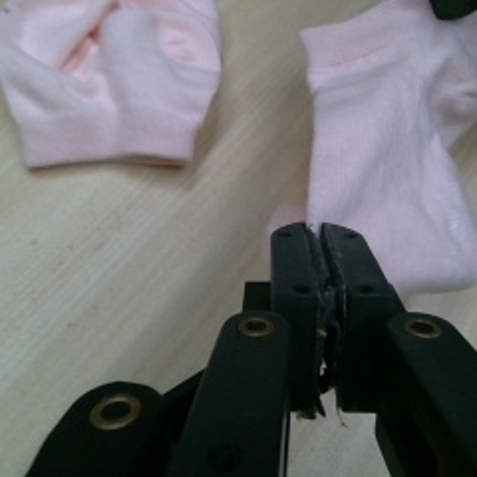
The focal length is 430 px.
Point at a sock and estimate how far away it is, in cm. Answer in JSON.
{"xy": [108, 64], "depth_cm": 16.9}
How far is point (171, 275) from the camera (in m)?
0.160
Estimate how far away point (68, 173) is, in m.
0.168
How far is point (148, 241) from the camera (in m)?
0.163
